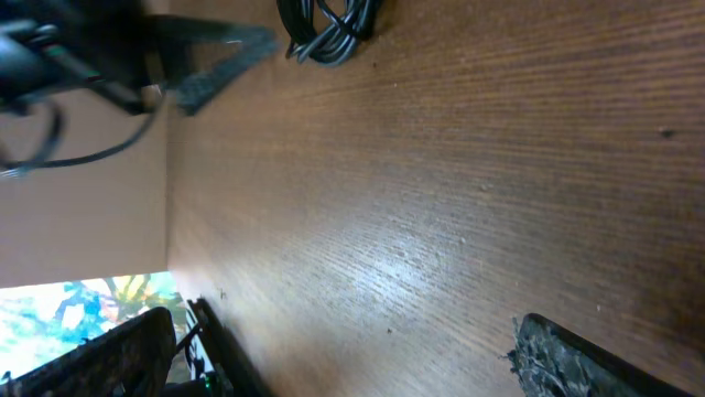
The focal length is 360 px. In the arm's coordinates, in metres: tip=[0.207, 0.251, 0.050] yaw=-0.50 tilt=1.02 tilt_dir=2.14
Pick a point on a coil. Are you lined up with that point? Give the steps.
Coil: pixel (332, 28)
Where the gripper would land if lowered straight down: (489, 293)
Gap right in the image ≈ -0.092 m
Gap up in the image ≈ 0.130 m
Image right, in the arm's axes = (cos(yaw), sin(yaw)) = (cos(-0.50), sin(-0.50)) = (0.878, -0.479)
Image up, in the arm's axes = (-sin(yaw), cos(yaw)) = (0.479, 0.878)
Move = gap right × image right + gap up × image up = -0.092 × (0.878, -0.479) + 0.130 × (0.479, 0.878) = (-0.019, 0.158) m
Goal = tip + move = (0.207, 0.251) + (-0.019, 0.158) = (0.188, 0.409) m
Length of the move = √((-0.019)² + 0.158²) = 0.159 m
Lined up (within 0.02 m)? 0.159 ≥ 0.02, so no
